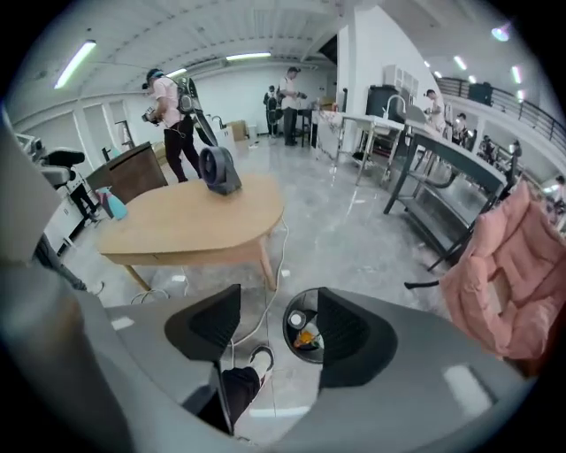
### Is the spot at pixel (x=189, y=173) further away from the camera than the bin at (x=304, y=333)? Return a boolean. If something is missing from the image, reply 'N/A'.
true

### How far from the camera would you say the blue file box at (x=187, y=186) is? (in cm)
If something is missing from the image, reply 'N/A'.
N/A

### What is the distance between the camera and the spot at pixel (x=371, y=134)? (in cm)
107.3

